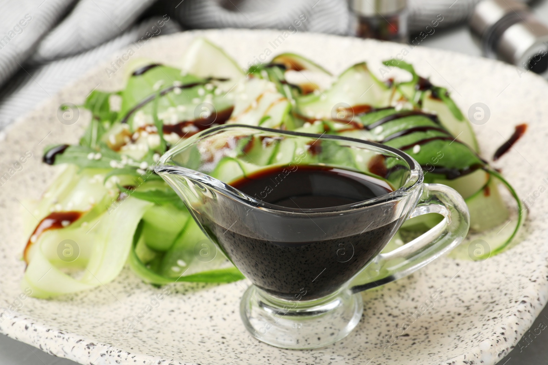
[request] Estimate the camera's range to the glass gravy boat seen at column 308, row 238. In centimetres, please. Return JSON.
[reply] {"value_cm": 30.0}
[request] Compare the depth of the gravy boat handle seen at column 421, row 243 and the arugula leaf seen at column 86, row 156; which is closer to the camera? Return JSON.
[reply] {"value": "gravy boat handle"}
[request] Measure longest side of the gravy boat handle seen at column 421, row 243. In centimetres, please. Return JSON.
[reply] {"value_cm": 5.6}
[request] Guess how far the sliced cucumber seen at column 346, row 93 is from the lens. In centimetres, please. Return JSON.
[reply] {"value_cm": 41.8}
